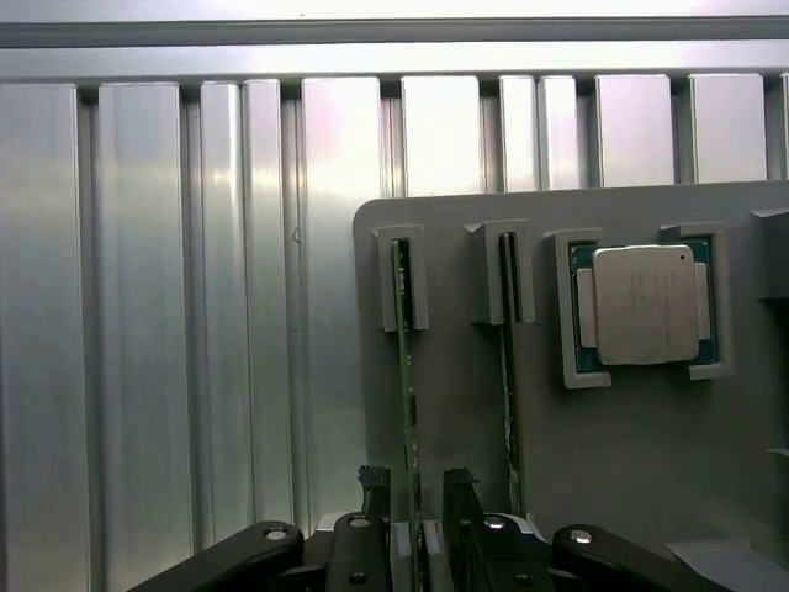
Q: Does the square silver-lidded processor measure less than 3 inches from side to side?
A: yes
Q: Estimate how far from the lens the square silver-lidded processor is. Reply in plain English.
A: From the lens, the square silver-lidded processor is about 6.9 inches away.
